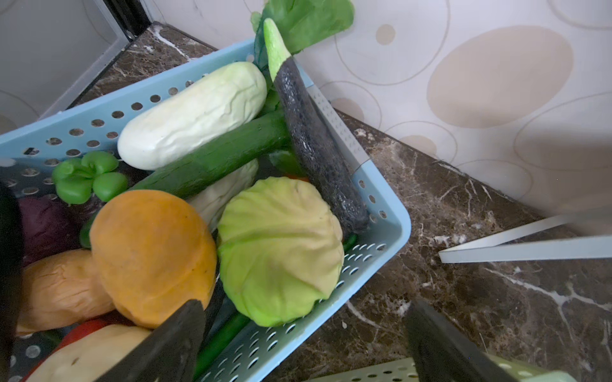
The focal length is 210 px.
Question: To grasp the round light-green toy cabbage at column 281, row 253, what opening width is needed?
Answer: Roughly 3.4 in.

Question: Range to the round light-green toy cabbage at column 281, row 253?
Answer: Roughly 4.8 in.

